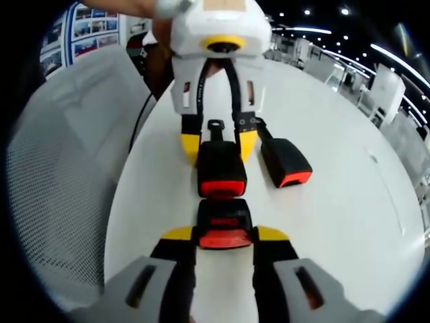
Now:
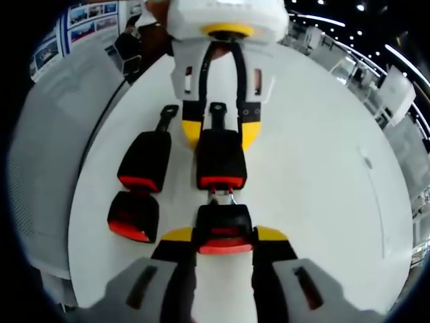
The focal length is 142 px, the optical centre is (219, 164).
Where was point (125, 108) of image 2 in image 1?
[162, 120]
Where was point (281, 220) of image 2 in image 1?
[332, 206]
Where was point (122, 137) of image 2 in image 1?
[171, 147]
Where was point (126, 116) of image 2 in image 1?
[167, 127]
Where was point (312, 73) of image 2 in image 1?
[312, 86]
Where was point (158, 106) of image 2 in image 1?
hidden
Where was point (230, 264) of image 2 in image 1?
[310, 248]
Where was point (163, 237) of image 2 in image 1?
on the gripper
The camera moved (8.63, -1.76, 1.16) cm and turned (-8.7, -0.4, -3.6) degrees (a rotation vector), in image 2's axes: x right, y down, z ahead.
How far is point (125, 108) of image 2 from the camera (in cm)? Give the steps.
Match in image 1: (162, 120)
Lens distortion: too large to triangulate
Estimated depth ~ 22.3 cm
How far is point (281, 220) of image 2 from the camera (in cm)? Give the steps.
Match in image 1: (332, 206)
Lens distortion: too large to triangulate
Estimated depth ~ 14.2 cm
